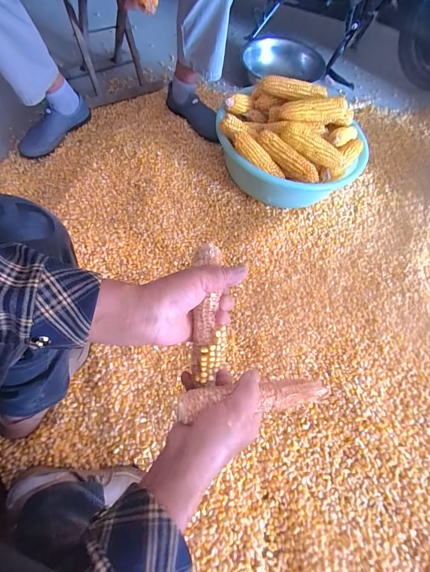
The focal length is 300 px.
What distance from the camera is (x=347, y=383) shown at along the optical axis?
2.147 feet

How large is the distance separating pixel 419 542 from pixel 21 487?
69.3 centimetres

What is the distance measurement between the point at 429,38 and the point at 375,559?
1.504 meters

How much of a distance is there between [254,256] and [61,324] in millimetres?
569

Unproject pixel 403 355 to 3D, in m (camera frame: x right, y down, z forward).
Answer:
(0.437, 0.161, 0.685)

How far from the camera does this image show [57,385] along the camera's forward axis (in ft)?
1.660

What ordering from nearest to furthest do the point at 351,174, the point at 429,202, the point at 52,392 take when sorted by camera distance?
the point at 52,392
the point at 351,174
the point at 429,202

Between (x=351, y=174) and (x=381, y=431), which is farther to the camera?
(x=351, y=174)

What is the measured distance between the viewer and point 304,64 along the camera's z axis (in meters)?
1.264

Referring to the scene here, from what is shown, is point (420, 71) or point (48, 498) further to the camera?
point (420, 71)

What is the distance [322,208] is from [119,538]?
0.888 meters

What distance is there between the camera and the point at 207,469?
25.2 cm

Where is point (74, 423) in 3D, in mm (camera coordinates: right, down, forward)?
(-273, 267, 575)

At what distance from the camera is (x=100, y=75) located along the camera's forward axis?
1.397 m

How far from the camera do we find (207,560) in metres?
0.501

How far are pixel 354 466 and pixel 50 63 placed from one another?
132.4cm

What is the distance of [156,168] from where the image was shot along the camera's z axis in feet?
2.995

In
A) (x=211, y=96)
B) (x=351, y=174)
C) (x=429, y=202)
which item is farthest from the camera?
(x=211, y=96)

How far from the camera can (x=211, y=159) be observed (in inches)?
38.19

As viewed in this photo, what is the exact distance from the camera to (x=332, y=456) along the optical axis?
60.0cm

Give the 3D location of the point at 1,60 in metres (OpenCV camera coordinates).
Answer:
(-0.522, -0.551, 0.722)

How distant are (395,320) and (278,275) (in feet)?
0.996

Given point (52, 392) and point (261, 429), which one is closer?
point (52, 392)
